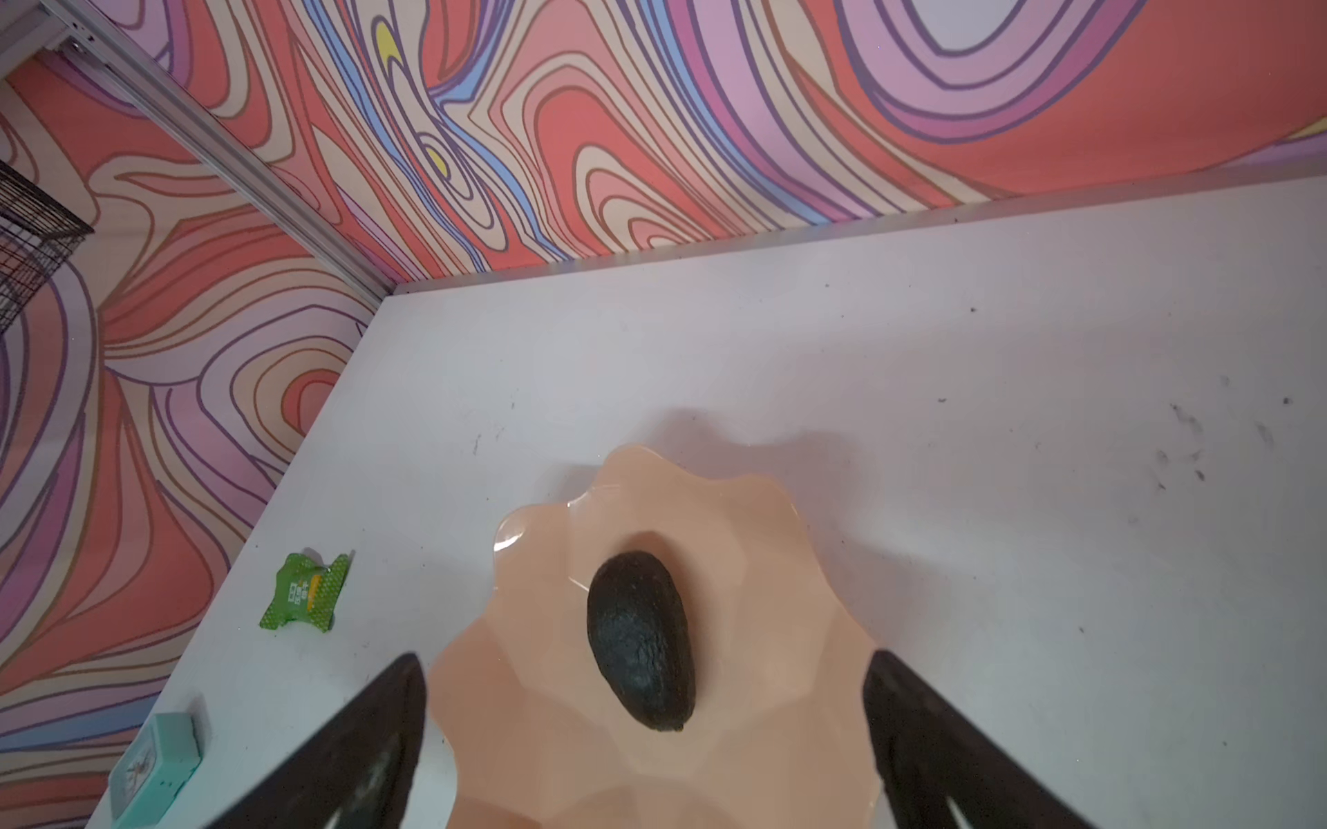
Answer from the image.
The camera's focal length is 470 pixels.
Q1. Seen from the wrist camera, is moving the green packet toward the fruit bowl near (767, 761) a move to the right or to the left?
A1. right

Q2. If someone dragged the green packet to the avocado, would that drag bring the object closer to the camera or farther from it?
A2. closer

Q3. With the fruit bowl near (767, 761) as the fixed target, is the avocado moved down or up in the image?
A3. down

